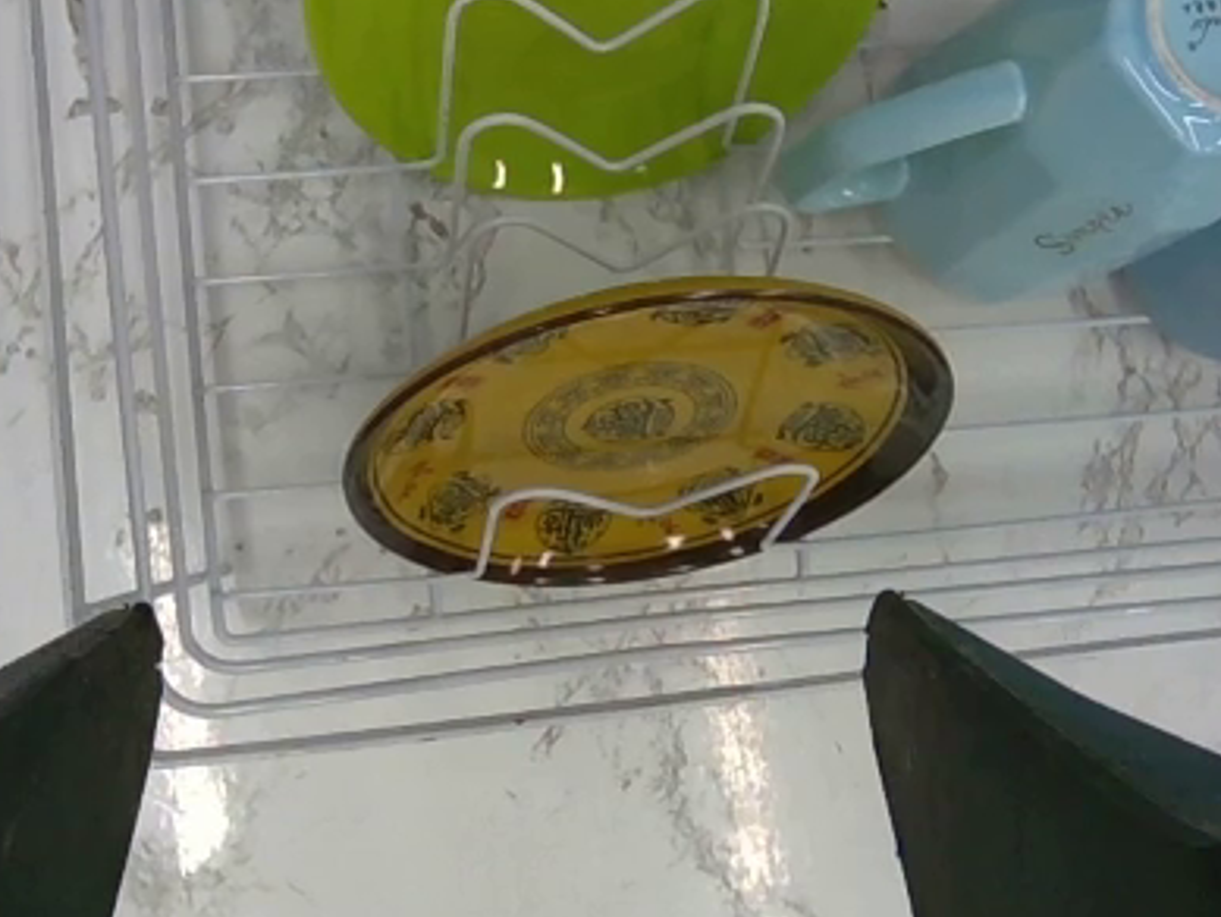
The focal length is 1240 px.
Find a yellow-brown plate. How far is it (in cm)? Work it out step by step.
Location: (651, 419)
Edge pixels: (340, 485), (952, 374)
Apparent span = sqrt((952 - 340)^2 + (485 - 374)^2) = 622 px
True span: about 14.8 cm
Distance = focal length * true span / apparent span = 1240 * 14.8 / 622 = 29.5 cm
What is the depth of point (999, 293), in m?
0.361
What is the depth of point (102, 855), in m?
0.128
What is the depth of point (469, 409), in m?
0.299
